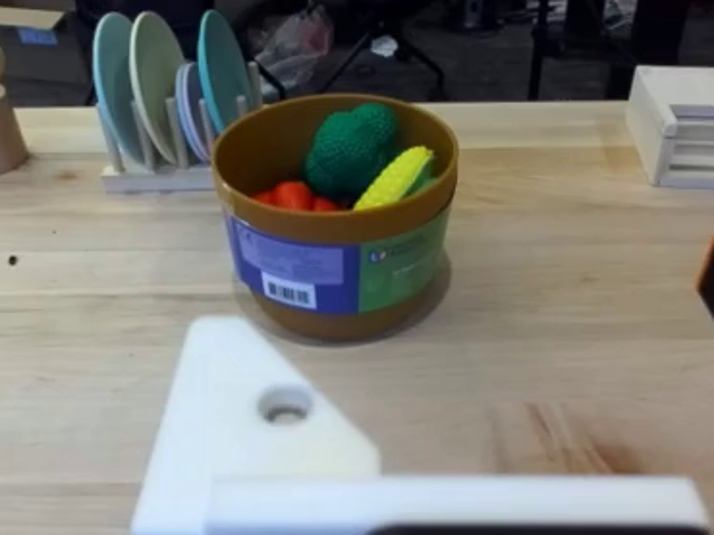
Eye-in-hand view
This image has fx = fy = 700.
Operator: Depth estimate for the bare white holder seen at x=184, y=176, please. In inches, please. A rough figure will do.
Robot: approximately 21 in
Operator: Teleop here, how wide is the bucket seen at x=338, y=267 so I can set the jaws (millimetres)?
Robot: approximately 118 mm
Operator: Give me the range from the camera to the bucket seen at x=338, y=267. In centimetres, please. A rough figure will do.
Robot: approximately 37 cm
